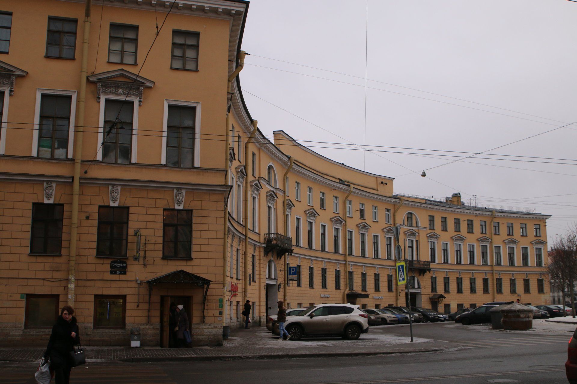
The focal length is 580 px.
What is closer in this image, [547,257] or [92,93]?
[92,93]

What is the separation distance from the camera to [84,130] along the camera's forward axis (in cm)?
2166

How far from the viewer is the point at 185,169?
2212 cm

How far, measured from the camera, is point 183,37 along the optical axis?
2319 cm

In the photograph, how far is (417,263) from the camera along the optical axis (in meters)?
62.8

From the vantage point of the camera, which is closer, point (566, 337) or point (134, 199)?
point (134, 199)

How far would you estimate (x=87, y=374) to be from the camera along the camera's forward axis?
14.2 metres

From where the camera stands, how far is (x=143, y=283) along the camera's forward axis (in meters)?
21.2

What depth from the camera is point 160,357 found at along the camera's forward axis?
17891mm

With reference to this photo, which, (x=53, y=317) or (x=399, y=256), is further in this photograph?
(x=399, y=256)

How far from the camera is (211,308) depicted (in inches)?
850

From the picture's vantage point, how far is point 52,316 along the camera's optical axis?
67.7ft

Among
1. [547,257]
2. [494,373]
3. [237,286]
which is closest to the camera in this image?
[494,373]

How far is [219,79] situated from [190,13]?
2.84 meters

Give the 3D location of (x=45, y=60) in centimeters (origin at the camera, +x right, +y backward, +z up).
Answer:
(-914, -2192, 495)

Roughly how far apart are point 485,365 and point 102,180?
14.3m

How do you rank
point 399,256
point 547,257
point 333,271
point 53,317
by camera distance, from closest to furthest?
1. point 53,317
2. point 399,256
3. point 333,271
4. point 547,257

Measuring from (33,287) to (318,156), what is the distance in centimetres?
3407

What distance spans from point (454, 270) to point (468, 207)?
8140 mm

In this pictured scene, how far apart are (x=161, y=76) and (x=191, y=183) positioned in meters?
4.49

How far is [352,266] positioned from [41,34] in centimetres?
3854

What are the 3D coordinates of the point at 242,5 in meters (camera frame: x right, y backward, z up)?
(-1.81, -22.97, 7.37)

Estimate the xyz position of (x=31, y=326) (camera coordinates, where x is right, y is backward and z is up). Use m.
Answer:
(-8.99, -20.41, -4.73)
